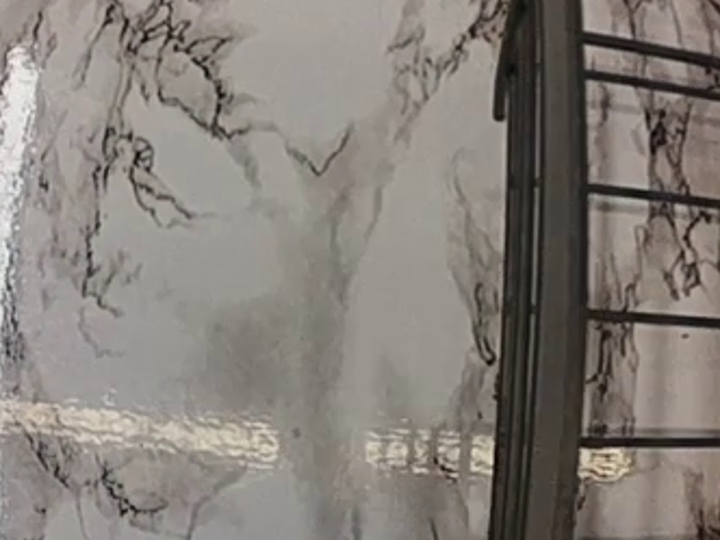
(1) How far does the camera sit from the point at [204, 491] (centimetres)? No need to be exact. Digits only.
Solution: 18
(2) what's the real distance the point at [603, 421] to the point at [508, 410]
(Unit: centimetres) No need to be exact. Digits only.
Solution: 3
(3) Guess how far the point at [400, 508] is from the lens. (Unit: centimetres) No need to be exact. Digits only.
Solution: 18
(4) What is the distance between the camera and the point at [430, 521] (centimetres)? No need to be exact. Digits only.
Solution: 18
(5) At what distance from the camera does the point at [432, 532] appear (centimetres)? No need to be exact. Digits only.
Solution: 18
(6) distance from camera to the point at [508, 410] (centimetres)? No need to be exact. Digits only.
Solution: 18
